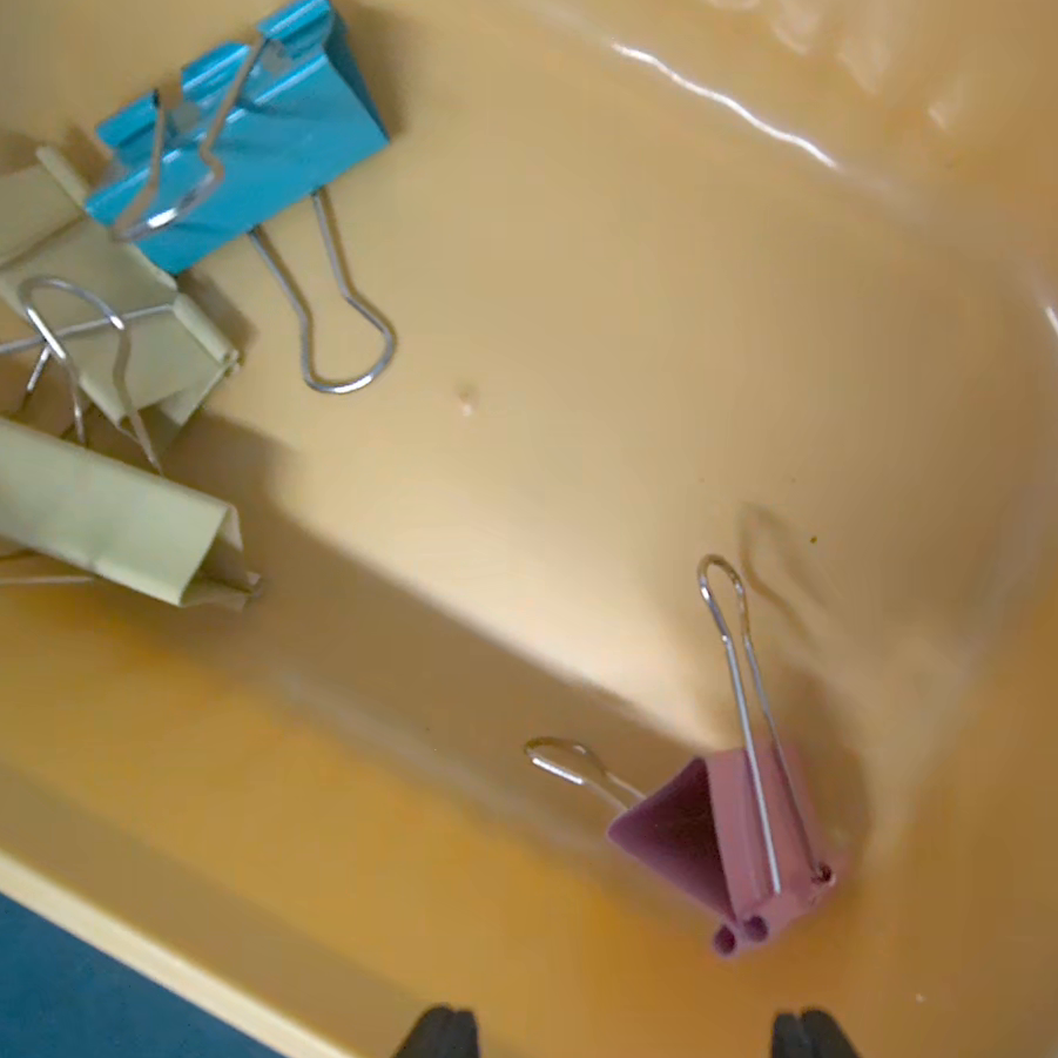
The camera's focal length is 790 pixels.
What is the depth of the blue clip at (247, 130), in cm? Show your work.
True span ≈ 5.7 cm
Edge pixels: (99, 221), (355, 65)
Span in pixels = √((355 − 99)² + (221 − 65)²) = 300 px
Distance from the camera = focal length × true span ÷ span in pixels = 790 × 5.7 ÷ 300 = 15.0 cm
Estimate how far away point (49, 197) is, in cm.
15.2
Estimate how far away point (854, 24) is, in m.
0.136
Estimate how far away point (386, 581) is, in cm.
16.8
